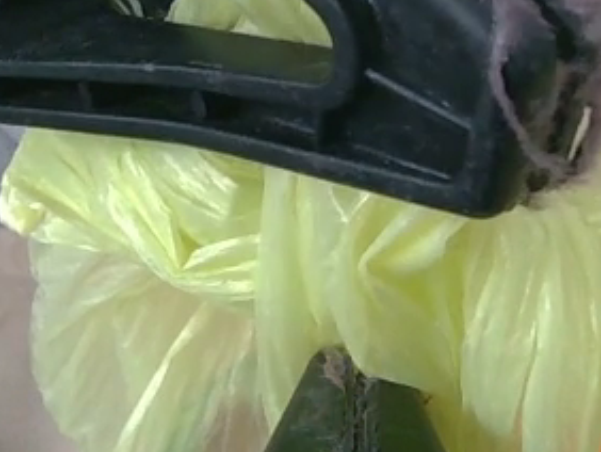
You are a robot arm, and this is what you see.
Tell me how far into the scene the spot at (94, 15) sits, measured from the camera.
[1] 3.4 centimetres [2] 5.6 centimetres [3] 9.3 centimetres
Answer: [3]
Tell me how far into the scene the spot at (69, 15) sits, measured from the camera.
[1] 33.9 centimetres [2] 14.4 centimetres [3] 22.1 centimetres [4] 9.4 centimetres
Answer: [4]
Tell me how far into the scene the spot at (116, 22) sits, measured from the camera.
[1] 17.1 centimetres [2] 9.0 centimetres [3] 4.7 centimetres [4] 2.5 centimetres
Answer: [2]
